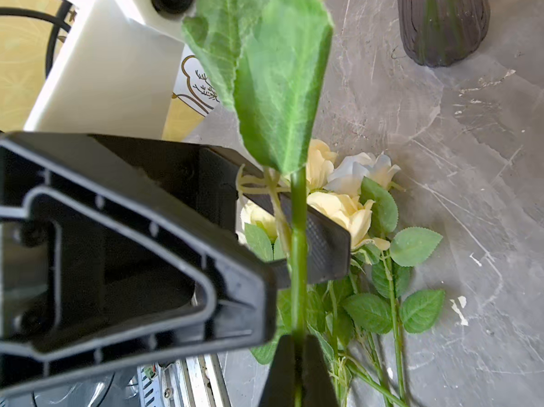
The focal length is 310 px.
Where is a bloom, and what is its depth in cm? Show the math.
Pixel: (361, 165)
Edges: (327, 182), (396, 165)
Apparent span = sqrt((396 - 327)**2 + (182 - 165)**2) = 71 px
Physical span ~ 8.0 cm
Distance = focal length * physical span / apparent span = 310 * 8.0 / 71 = 34.9 cm
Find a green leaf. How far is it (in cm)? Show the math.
Pixel: (416, 241)
Edges: (398, 264), (425, 228)
Apparent span = sqrt((425 - 398)**2 + (264 - 228)**2) = 45 px
Physical span ~ 4.4 cm
Distance = focal length * physical span / apparent span = 310 * 4.4 / 45 = 30.3 cm
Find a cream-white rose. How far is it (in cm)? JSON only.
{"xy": [339, 207], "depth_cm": 29.1}
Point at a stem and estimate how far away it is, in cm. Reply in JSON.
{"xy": [358, 371], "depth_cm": 31.0}
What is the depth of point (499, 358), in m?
0.265
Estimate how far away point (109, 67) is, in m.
0.118
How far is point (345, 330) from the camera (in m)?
0.320
